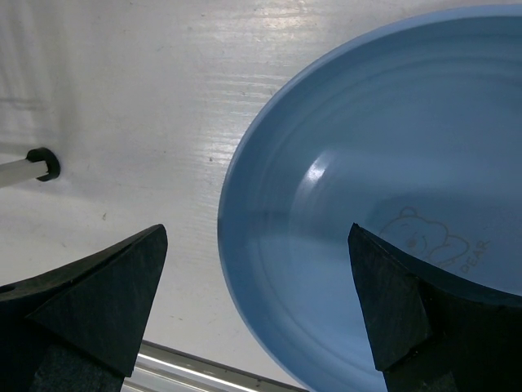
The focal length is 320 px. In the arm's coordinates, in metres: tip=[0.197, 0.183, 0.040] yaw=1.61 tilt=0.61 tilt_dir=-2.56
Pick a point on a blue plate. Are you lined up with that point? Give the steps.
Blue plate: pixel (394, 136)
Spot straight below the gripper: (273, 213)
Offset right in the image ≈ 0.055 m
Offset up in the image ≈ 0.044 m
Image right, in the arm's axes = (cos(yaw), sin(yaw)) = (cos(1.61), sin(1.61)) = (-0.039, 0.999)
Image up, in the arm's axes = (-sin(yaw), cos(yaw)) = (-0.999, -0.039)
Move = offset right × image right + offset up × image up = 0.055 × (-0.039, 0.999) + 0.044 × (-0.999, -0.039) = (-0.046, 0.053) m
Goal = tip + move = (0.197, 0.183) + (-0.046, 0.053) = (0.151, 0.236) m
Length of the move = √((-0.046)² + 0.053²) = 0.070 m
Lined up (within 0.02 m)? 0.070 ≥ 0.02, so no
